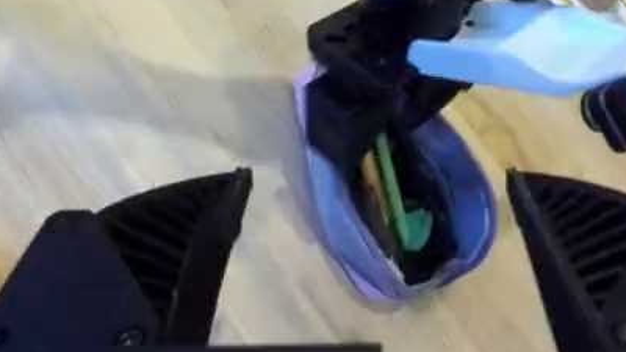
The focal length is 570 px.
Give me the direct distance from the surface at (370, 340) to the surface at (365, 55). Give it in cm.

25.3

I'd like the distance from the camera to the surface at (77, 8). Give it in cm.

48.0

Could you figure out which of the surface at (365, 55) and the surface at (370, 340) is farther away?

surface at (370, 340)

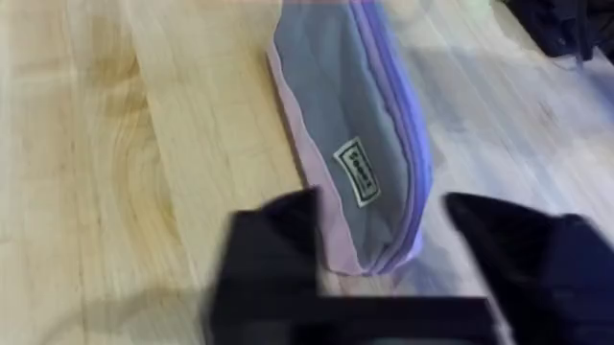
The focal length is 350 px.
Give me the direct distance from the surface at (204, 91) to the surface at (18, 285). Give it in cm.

18.0

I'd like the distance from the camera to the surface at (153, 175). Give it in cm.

25.1

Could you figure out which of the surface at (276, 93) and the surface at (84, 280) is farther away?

surface at (276, 93)

